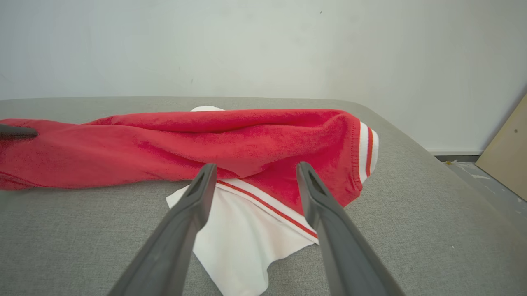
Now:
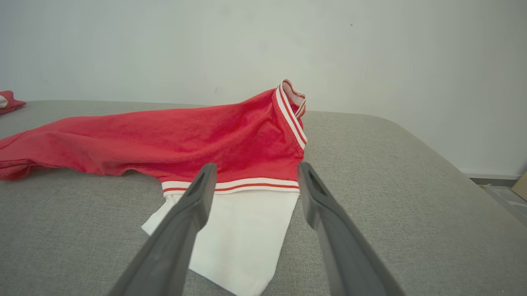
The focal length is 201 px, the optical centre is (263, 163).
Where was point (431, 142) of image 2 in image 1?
[401, 123]
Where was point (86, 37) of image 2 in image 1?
[48, 30]
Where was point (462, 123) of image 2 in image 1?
[428, 104]
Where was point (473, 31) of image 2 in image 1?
[436, 15]
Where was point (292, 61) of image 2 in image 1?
[266, 49]
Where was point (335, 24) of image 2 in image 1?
[305, 11]
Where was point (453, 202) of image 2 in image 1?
[412, 174]
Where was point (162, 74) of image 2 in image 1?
[133, 65]
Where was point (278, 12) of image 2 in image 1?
out of view
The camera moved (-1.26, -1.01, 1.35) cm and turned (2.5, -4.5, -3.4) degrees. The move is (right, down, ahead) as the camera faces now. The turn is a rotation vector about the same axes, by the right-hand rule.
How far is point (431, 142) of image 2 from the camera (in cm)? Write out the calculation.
In image 1: (401, 123)
Lens distortion: small
Without the rotation = (401, 123) rotated by (-2.5, 4.5, 3.4) degrees = (427, 139)
Disparity in x = 427 - 431 = -4 px, too small to triangulate
Estimated depth: about 73.3 cm
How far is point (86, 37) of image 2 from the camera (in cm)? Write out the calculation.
In image 1: (48, 30)
Lens distortion: too large to triangulate
Estimated depth: about 57.1 cm
